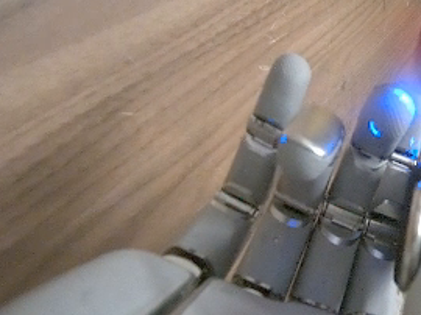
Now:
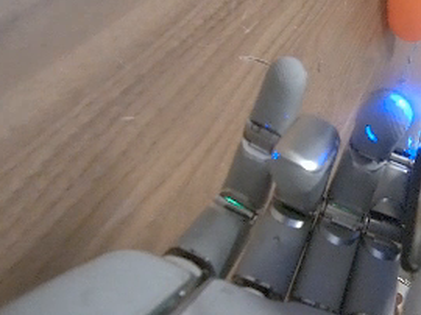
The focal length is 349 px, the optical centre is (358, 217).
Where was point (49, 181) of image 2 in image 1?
[30, 166]
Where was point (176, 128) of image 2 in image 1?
[177, 129]
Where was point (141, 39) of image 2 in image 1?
[156, 38]
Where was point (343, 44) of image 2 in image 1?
[374, 65]
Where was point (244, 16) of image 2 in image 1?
[272, 26]
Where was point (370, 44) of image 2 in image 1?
[403, 68]
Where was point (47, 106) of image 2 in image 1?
[43, 93]
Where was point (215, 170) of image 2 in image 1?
[211, 174]
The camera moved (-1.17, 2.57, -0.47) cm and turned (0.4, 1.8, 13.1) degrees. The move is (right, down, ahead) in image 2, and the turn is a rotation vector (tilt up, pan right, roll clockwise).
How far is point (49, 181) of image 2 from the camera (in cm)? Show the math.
In image 1: (30, 166)
Lens distortion: small
With the camera's turn undone = (30, 166) rotated by (-0.4, -1.8, -13.1) degrees = (6, 246)
Disparity in y = 246 - 181 = 65 px
Pixels from centre = 246 - 217 = 29 px
Depth = (focal length × move down - pixels from centre × move ahead) / disparity = (349 × 2.57 - 29 × (-0.47)) / 65 = (896.93 - (-13.63)) / 65 = 910.56 / 65 = 14.0 cm
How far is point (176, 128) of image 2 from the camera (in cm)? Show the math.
In image 1: (177, 129)
Lens distortion: small, but non-square pixels can throw off triangulation
Depth ≈ 18.9 cm
